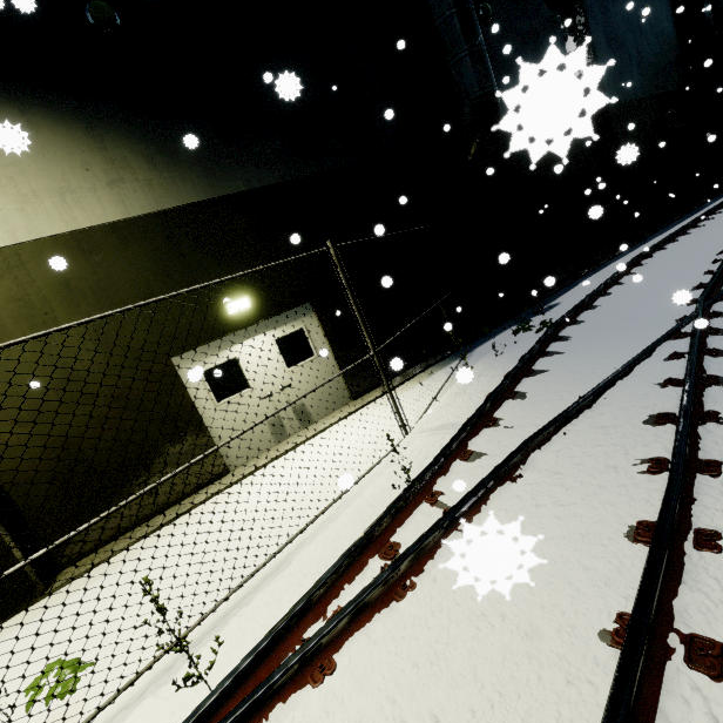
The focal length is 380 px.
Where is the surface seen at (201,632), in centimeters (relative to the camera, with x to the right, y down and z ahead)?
(-155, 263, 365)

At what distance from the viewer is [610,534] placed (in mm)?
2624

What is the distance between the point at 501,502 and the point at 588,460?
2.96 ft

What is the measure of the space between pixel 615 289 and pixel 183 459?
384 inches

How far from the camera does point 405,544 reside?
3.36 metres

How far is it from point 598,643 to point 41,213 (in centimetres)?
857

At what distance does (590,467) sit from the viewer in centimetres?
335

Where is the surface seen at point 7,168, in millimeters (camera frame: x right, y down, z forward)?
(-5489, -2993, 5928)

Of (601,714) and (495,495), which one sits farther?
(495,495)

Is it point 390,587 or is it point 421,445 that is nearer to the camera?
point 390,587

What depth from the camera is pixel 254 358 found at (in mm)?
7746

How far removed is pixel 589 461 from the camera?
341 centimetres

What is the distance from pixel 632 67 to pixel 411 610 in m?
20.9

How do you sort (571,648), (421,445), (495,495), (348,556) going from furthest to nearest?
(421,445)
(495,495)
(348,556)
(571,648)

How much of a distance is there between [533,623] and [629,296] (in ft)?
24.1

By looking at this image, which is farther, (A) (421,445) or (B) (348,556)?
(A) (421,445)

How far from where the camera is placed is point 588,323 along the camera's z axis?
22.5 ft

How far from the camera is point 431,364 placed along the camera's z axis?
9.19 m

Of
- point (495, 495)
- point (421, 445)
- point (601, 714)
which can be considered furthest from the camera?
point (421, 445)

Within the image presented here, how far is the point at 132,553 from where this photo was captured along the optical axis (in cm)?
593

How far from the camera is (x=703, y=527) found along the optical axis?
7.81 ft

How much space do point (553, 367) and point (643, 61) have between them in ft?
58.5

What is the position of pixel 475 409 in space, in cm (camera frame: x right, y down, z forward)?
(163, 68, 532)
